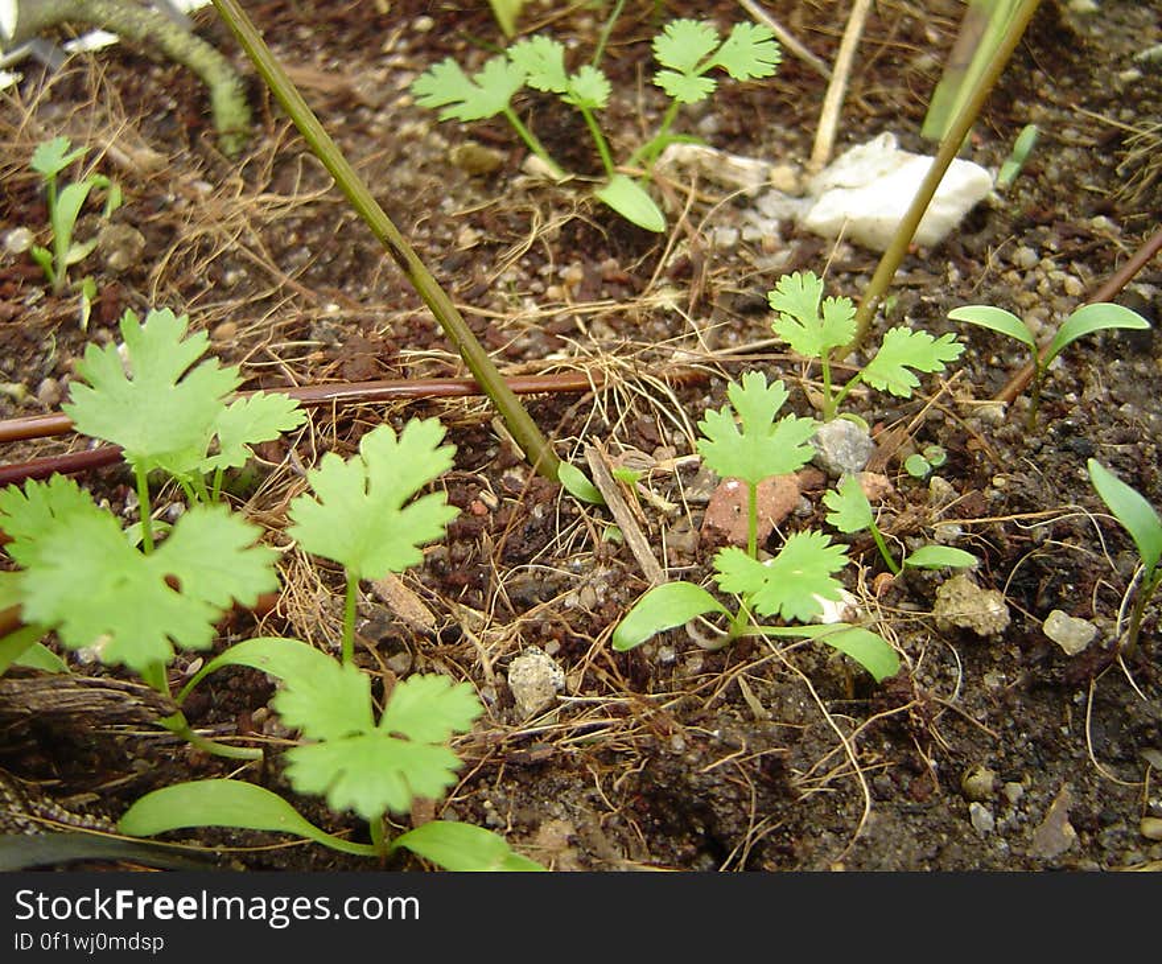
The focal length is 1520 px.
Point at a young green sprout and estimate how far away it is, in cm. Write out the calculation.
Position in the image: (593, 94)
Edge pixels: (416, 102), (773, 73)
Apparent size = sqrt((773 - 416)^2 + (102 - 73)^2) = 358 px
Physical size: about 5.8 cm
Distance from the camera = focal length * physical size / apparent size = 1520 * 5.8 / 358 = 24.6 cm
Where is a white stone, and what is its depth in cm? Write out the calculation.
Position in the image: (889, 194)
Edge pixels: (815, 200), (992, 188)
Apparent size = sqrt((992 - 815)^2 + (200 - 188)^2) = 177 px
Physical size: about 2.9 cm
Distance from the camera = focal length * physical size / apparent size = 1520 * 2.9 / 177 = 24.9 cm
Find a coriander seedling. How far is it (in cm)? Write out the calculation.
Position in the image: (345, 761)
Edge pixels: (143, 796), (539, 868)
Apparent size = sqrt((539 - 143)^2 + (868 - 796)^2) = 402 px
Physical size: about 4.5 cm
Distance from the camera = focal length * physical size / apparent size = 1520 * 4.5 / 402 = 17.0 cm
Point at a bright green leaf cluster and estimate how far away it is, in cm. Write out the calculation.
Position in the image: (173, 402)
Edge pixels: (78, 370), (287, 431)
Apparent size = sqrt((287 - 78)^2 + (431 - 370)^2) = 218 px
Physical size: about 2.6 cm
Distance from the camera = focal length * physical size / apparent size = 1520 * 2.6 / 218 = 18.1 cm
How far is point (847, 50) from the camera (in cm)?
27.3
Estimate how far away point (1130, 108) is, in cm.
26.3
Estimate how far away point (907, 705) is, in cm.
19.9
